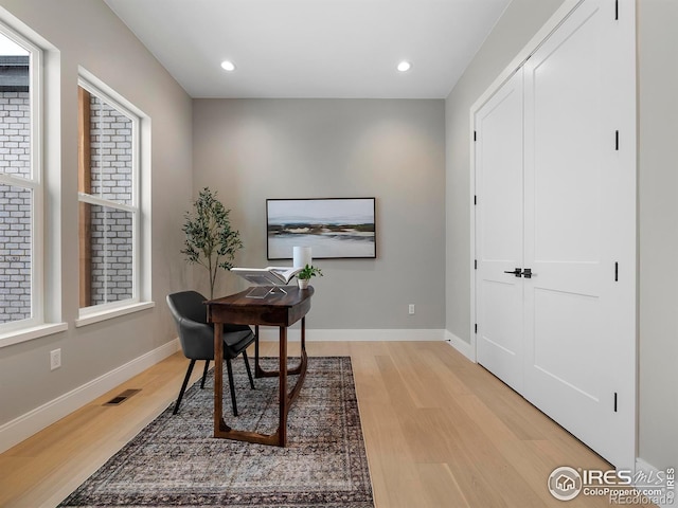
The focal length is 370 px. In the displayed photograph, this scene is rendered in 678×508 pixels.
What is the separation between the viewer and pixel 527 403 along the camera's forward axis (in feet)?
8.45

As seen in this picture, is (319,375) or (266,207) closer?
(319,375)

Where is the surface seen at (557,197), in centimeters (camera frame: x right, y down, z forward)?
(132, -34, 226)

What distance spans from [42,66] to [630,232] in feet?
11.2

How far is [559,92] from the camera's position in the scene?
223 centimetres

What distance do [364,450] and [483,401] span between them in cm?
110

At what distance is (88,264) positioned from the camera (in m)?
2.79

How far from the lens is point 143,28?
124 inches

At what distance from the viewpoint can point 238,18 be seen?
3.00 m

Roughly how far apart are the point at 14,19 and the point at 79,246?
53.8 inches

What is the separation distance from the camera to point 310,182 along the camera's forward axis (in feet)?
14.8

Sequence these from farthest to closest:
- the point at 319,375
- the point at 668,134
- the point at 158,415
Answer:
1. the point at 319,375
2. the point at 158,415
3. the point at 668,134

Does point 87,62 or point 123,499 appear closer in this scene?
point 123,499

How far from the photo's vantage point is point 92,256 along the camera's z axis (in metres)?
2.86

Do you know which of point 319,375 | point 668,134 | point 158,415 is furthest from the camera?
point 319,375

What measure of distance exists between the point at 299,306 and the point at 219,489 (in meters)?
0.95

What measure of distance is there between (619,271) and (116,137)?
145 inches

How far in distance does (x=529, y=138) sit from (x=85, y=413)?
3.48m

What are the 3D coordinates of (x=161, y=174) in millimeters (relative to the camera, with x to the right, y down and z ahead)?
(-1775, -800, 3742)

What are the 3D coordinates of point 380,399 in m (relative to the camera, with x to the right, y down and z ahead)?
(0.30, 1.04, 2.67)

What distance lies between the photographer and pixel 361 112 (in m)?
4.52

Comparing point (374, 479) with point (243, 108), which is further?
point (243, 108)

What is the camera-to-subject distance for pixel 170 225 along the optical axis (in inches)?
154
